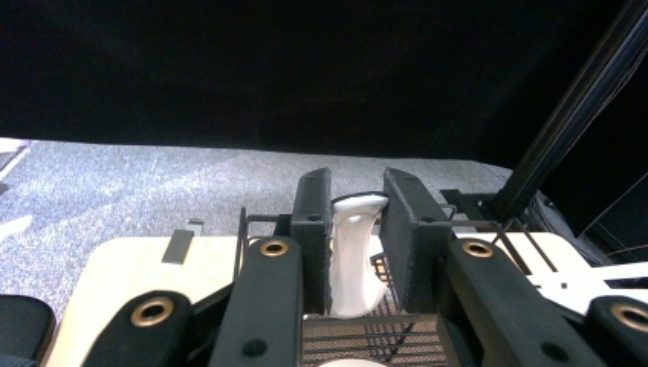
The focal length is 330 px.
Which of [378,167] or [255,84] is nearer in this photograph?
[255,84]

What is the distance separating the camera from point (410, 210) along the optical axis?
0.081m

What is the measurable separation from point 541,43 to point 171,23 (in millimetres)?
1161

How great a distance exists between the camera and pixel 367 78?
3.640 ft

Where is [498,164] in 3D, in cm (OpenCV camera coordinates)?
(76.3, -8.0, 143.7)

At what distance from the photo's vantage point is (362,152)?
1.319 metres

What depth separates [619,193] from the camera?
1070 mm

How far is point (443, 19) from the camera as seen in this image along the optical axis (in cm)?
100.6

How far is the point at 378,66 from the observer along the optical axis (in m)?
1.083

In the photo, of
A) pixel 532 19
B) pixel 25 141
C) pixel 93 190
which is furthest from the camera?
pixel 25 141

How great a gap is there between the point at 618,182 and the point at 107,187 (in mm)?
1771

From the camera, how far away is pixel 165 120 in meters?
1.138

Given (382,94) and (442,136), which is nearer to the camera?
(382,94)

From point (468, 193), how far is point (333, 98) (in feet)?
2.248

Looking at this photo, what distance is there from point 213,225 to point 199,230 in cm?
80.7

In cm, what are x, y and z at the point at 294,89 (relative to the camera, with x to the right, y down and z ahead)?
(-9.7, -31.1, 110.7)

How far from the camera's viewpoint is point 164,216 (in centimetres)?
115.5
